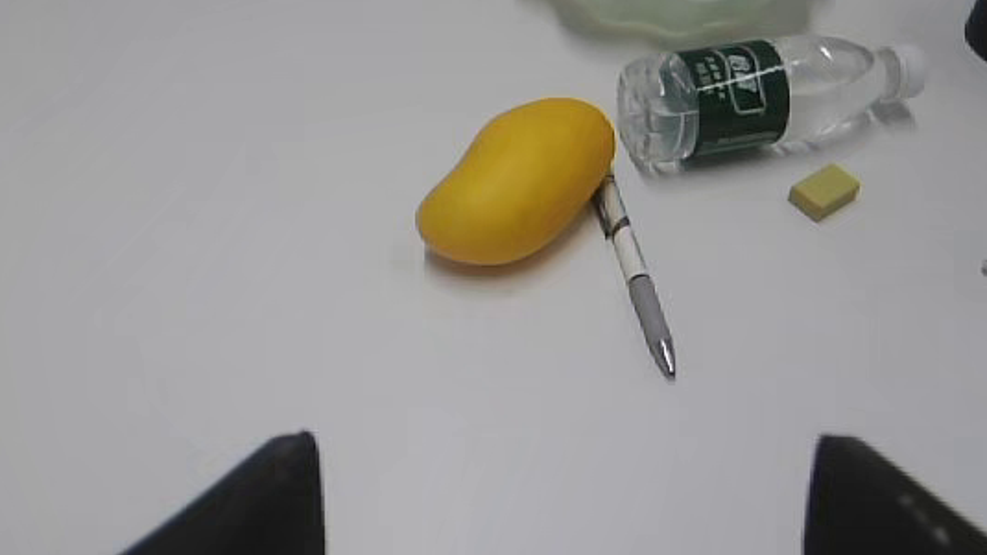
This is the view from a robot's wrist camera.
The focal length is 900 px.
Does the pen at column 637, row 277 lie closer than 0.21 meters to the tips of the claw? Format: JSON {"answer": false}
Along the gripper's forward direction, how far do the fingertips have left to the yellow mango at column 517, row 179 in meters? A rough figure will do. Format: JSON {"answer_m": 0.31}
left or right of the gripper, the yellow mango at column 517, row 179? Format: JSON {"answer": "left"}
